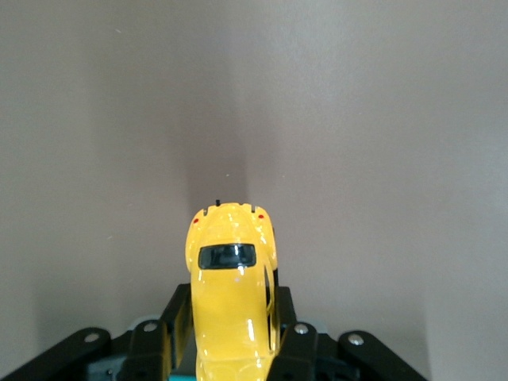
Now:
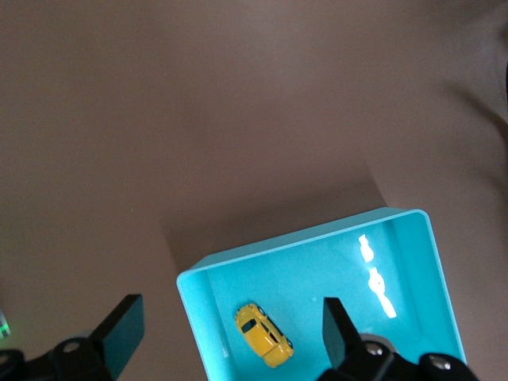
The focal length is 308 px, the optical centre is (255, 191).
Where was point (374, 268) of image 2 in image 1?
out of view
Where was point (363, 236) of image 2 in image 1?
out of view
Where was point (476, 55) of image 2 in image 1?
out of view
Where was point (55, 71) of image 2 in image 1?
out of view
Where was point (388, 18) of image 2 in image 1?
out of view
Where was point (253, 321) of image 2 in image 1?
out of view
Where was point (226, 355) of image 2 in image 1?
out of view
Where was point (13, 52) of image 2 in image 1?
out of view
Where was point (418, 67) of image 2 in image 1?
out of view
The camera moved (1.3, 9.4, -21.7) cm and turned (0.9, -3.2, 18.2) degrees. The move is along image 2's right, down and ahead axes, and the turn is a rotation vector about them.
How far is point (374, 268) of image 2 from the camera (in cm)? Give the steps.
In image 1: out of view, so can't triangulate
Depth by eye: about 47.6 cm
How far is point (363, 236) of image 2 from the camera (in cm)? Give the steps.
In image 1: out of view, so can't triangulate
Depth by eye: about 47.3 cm
